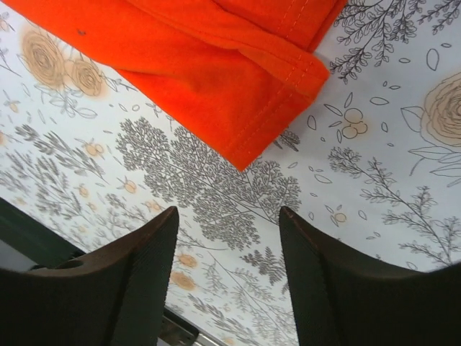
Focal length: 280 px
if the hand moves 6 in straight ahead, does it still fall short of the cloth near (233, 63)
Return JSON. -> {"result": false}
